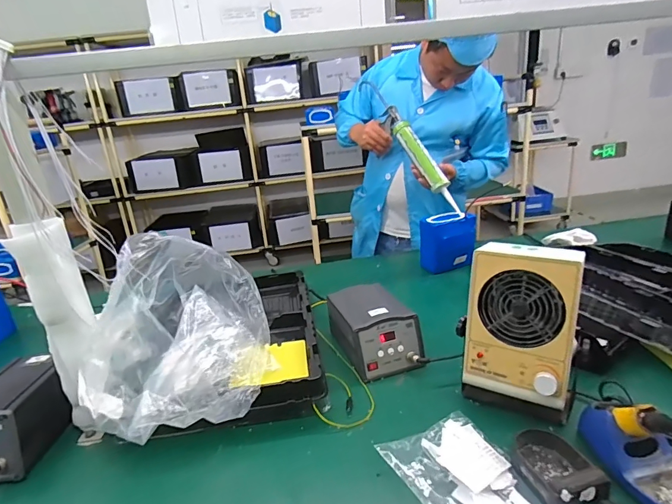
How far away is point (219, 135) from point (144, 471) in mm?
2427

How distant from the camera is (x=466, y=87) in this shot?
1.179 m

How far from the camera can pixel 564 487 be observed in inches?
19.03

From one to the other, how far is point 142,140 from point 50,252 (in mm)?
2345

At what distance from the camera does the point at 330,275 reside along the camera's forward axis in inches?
67.35

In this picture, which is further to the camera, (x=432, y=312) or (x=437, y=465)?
(x=432, y=312)

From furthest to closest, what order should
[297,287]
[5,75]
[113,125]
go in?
[113,125] → [297,287] → [5,75]

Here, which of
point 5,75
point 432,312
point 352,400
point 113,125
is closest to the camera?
point 5,75

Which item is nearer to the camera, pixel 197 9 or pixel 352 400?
pixel 197 9

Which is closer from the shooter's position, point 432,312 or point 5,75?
point 5,75

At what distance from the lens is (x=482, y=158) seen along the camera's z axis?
124.4cm

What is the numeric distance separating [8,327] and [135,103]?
6.060 feet

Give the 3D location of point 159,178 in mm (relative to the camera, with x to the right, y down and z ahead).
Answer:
(-1156, -484, 2618)

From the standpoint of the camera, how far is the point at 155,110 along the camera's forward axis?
8.149ft

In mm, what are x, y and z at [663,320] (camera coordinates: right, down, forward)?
(533, 112, 695)

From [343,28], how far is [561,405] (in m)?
0.581

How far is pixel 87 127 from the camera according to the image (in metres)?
2.441

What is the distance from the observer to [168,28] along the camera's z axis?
50.0 cm

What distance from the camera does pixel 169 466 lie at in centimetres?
58.7

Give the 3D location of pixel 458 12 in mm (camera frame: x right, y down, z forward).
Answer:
(153, -302, 524)

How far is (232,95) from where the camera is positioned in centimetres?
253.0

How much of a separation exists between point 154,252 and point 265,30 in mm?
376

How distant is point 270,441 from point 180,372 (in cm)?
18.2
